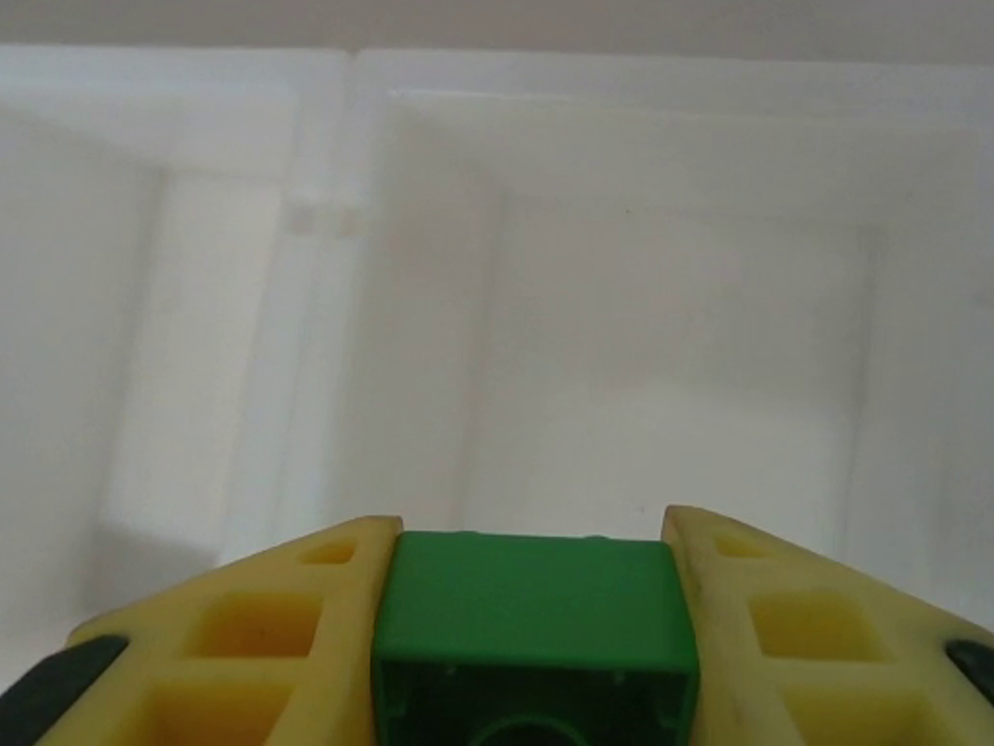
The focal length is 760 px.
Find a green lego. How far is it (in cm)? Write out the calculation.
Pixel: (514, 640)
Edges: (374, 640), (694, 640)
Apparent span = 694 - 374 = 320 px
Real span: about 2.8 cm
Depth = focal length * real span / apparent span = 760 * 2.8 / 320 = 6.7 cm
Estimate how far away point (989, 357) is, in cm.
11.4
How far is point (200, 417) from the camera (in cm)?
23.5
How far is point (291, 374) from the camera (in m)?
0.14
